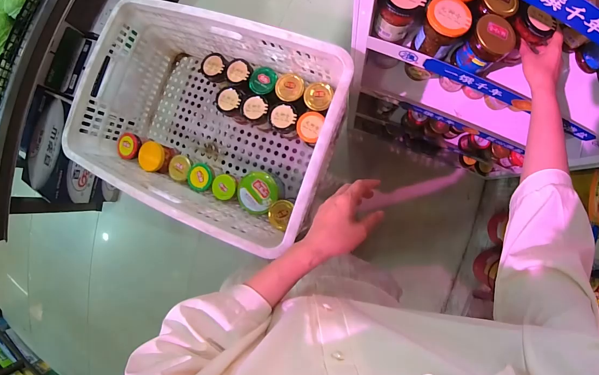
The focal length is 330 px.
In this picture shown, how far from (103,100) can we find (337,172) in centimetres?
89.9

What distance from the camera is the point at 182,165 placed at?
77.9 cm

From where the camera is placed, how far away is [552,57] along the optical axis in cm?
35.4

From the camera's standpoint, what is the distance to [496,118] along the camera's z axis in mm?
720

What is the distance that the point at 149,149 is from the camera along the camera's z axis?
76.3 centimetres

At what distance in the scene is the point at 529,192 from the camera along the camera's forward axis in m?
0.326

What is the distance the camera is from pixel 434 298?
123.0cm

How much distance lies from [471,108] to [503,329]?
26.12 inches

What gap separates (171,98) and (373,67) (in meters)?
0.561

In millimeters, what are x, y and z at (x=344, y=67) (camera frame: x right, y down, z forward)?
(69, -197, 518)

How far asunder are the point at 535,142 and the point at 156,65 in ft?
2.941

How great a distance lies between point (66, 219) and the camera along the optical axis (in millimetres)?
1495

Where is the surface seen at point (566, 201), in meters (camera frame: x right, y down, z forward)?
(0.300, 0.025, 0.290)

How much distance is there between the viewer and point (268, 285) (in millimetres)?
370

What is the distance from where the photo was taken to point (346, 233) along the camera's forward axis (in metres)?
0.397

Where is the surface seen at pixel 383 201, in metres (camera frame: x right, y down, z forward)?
(0.313, 0.053, 1.222)

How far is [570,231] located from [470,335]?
0.189m
